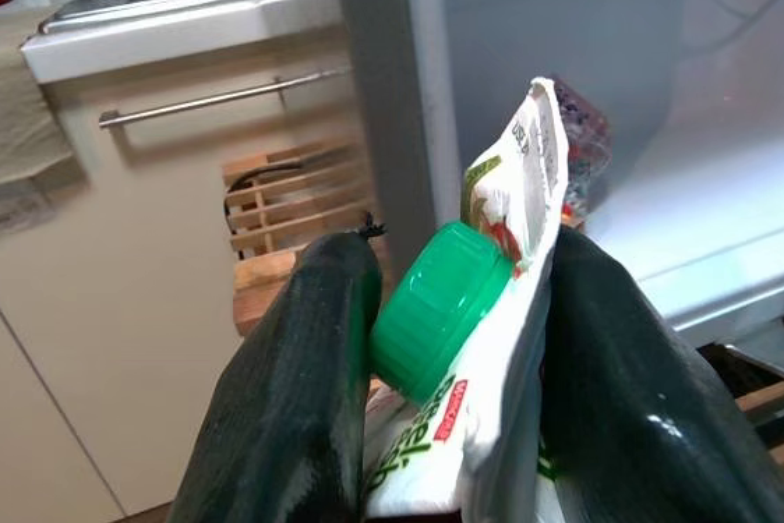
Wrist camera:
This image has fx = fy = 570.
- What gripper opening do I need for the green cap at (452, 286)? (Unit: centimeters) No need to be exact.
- Something like 1 centimeter.
